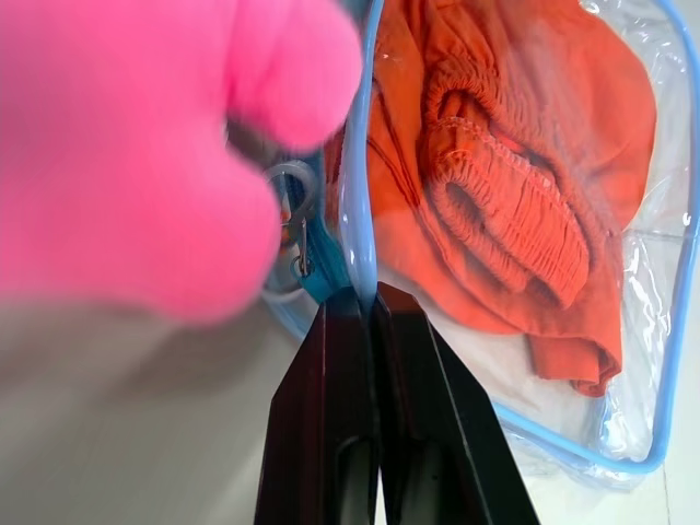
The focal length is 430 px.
please estimate depth for the point at x=361, y=219
8.9 cm.
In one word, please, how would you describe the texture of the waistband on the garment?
Gathered
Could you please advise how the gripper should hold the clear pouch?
Pinch it firmly by its raised edge and lift gently so the thin plastic doesn't tear.
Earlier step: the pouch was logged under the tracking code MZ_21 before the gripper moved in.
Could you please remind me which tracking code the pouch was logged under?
Tracking code MZ_21
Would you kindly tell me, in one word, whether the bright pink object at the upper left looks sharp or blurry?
Blurry
